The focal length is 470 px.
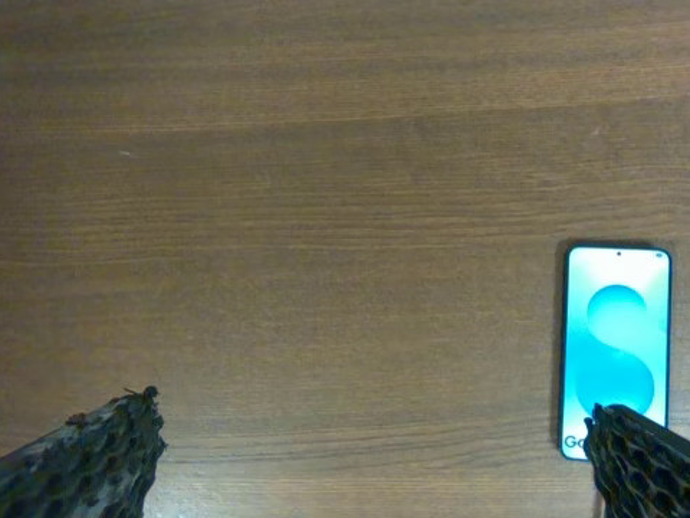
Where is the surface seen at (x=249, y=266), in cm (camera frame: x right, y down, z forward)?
(-7.6, 0.6, 38.2)

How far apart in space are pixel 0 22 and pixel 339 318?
15.51 inches

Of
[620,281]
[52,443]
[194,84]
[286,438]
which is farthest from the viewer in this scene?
[194,84]

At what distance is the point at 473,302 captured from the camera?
353mm

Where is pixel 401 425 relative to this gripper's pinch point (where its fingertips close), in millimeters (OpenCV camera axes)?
(37, 94, 261)

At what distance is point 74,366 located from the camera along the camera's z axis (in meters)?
0.400

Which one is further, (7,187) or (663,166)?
(7,187)

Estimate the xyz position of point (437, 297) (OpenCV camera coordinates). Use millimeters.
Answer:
(72, 29, 358)

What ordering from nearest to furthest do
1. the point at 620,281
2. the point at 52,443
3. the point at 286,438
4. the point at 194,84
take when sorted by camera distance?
1. the point at 52,443
2. the point at 620,281
3. the point at 286,438
4. the point at 194,84

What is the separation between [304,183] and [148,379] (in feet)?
0.661

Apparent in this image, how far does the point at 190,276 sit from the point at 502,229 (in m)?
0.252

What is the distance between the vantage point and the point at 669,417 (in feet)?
1.068

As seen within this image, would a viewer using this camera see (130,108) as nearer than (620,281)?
No

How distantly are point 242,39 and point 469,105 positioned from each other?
0.644 feet

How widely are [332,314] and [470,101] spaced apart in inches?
7.90

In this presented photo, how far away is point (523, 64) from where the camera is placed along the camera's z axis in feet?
1.175

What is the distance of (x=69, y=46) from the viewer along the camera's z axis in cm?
41.9

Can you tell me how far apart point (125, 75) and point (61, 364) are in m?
0.247

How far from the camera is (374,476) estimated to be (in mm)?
357

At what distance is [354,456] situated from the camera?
36.0cm

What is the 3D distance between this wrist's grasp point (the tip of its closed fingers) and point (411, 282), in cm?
27.1

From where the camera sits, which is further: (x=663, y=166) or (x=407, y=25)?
(x=407, y=25)

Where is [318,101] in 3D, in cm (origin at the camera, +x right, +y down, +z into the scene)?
(-2.1, -12.8, 38.2)

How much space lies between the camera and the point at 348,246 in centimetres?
37.1

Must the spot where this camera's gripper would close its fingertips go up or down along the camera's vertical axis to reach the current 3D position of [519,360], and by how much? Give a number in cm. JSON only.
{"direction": "down", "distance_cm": 4.3}

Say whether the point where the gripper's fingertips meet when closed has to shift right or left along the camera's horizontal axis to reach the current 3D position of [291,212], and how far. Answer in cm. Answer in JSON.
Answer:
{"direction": "left", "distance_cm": 4.9}

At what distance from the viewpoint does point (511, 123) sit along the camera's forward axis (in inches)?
14.06
